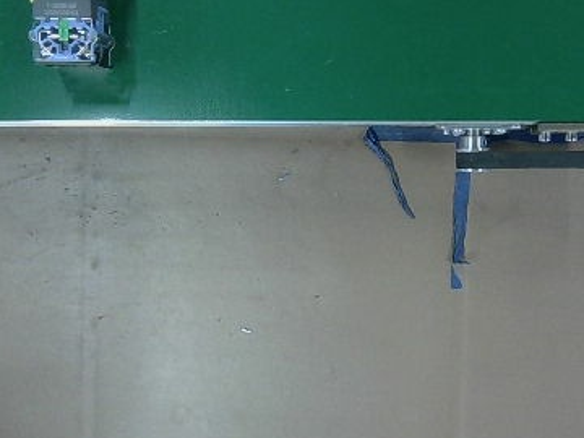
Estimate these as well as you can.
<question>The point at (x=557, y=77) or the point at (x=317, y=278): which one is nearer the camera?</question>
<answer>The point at (x=557, y=77) is nearer.</answer>
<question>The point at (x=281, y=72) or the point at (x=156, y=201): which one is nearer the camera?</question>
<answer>The point at (x=281, y=72) is nearer.</answer>
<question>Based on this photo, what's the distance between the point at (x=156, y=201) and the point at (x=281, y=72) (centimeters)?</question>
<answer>It's about 14.0cm.</answer>
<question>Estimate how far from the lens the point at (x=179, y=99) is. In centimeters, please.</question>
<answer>It's roughly 43.5cm from the lens.</answer>
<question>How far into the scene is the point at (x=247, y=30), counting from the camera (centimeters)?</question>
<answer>I'd say 42.9cm.</answer>
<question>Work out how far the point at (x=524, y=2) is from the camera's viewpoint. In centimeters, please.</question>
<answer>I'd estimate 40.8cm.</answer>
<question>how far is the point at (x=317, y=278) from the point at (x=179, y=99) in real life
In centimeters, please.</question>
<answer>Somewhere around 15.0cm.</answer>
